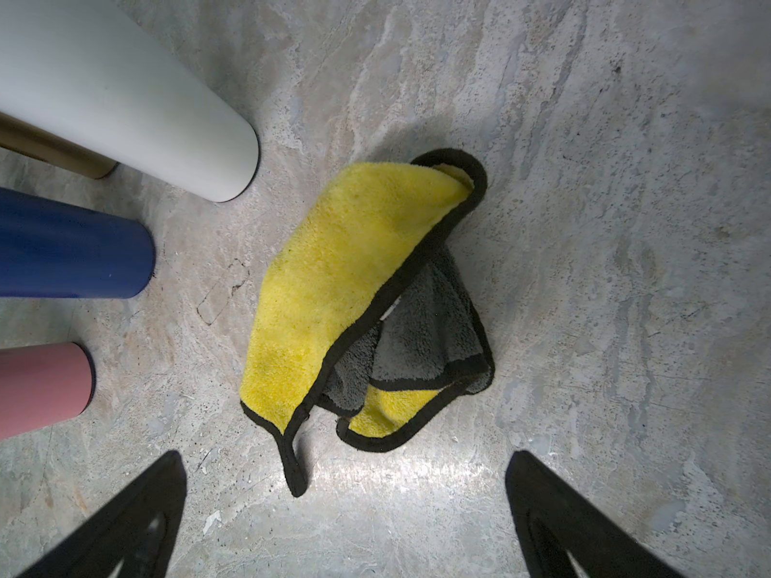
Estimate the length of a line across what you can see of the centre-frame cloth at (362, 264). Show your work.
Actual size ≈ 14.9 cm
Edge pixels: (358, 162), (370, 451)
Size in the image = √((370 − 358)² + (451 − 162)²) = 289 px
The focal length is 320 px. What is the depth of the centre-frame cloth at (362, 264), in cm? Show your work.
Depth = focal length × actual size / size in the image = 320 × 14.9 / 289 = 16.5 cm
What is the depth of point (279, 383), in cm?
20.4
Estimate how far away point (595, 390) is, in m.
0.177
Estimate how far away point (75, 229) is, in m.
0.221
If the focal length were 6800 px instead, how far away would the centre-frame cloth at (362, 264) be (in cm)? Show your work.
Depth = focal length × actual size / size in the image = 6800 × 14.9 / 289 = 350.6 cm
